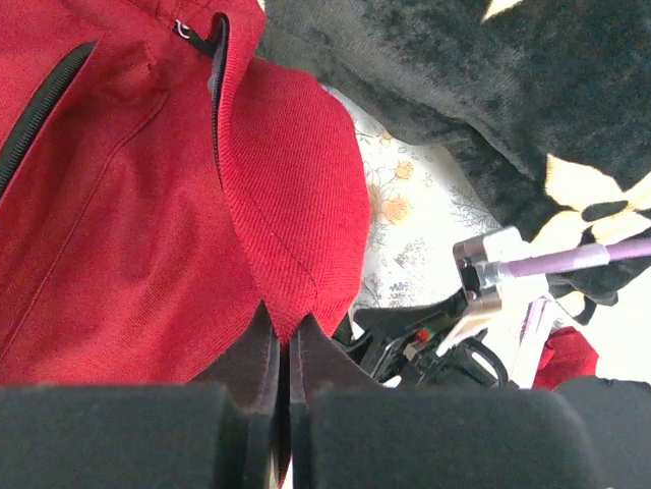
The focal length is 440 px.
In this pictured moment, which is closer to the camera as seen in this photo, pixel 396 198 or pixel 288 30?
pixel 288 30

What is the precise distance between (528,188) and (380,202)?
0.12m

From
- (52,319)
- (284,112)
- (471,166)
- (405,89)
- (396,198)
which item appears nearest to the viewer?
(284,112)

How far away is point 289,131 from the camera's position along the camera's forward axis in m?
0.16

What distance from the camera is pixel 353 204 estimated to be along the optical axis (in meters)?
0.17

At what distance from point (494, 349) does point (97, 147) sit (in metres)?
0.42

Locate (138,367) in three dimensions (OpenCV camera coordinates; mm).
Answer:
(-96, 63, 216)

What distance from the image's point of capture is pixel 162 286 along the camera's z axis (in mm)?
222

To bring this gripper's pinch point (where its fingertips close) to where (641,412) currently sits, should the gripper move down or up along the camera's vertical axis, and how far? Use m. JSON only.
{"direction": "down", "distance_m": 0.051}

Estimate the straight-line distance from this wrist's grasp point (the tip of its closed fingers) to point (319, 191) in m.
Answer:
0.04

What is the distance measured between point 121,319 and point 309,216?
13.4 cm

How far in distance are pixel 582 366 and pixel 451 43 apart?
0.37m

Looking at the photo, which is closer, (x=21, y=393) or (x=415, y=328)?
(x=21, y=393)

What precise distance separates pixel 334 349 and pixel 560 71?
0.848ft

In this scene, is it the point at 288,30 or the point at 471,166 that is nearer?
the point at 288,30

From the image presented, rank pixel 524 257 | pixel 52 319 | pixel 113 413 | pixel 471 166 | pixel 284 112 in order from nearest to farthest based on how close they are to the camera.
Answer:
pixel 113 413
pixel 284 112
pixel 52 319
pixel 524 257
pixel 471 166

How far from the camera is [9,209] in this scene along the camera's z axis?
7.71 inches

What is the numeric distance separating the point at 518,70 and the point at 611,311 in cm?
38.1

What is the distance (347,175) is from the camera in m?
0.17

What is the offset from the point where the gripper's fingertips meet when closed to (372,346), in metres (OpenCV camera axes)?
(0.040, 0.039, 0.106)

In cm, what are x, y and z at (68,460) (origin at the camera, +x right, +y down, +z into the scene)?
(-1.8, 1.5, 2.9)

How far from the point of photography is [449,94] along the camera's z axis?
296 millimetres

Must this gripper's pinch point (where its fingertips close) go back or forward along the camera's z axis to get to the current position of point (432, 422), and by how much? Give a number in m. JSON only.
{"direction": "back", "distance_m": 0.115}

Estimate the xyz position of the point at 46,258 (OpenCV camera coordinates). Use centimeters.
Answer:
(-14.7, 0.7, 21.9)

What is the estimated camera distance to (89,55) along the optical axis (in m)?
0.20

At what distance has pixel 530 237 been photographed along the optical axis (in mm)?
372

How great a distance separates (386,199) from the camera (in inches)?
16.40
